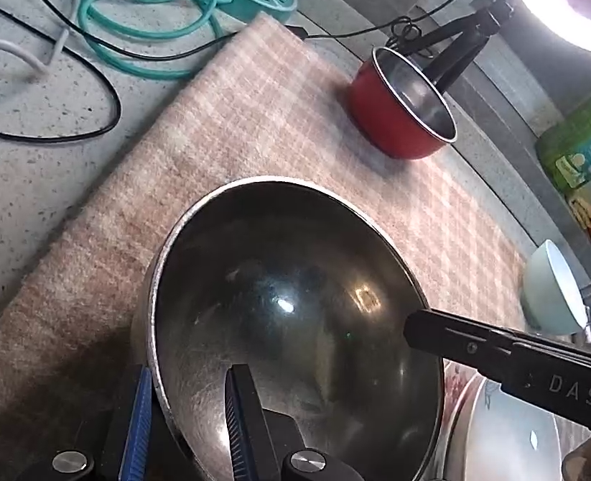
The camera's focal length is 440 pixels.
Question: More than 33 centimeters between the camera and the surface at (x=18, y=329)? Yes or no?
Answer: no

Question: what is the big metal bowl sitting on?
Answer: a pinkish cloth

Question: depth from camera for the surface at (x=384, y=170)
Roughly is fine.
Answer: 38 centimeters

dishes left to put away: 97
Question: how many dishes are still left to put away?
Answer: there are 97 dishes left to put away.

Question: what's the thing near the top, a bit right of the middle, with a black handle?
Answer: a small red pot

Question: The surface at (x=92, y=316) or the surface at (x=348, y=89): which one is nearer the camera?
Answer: the surface at (x=92, y=316)

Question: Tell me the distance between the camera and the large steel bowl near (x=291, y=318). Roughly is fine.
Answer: 21 centimeters

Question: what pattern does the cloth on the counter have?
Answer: checked

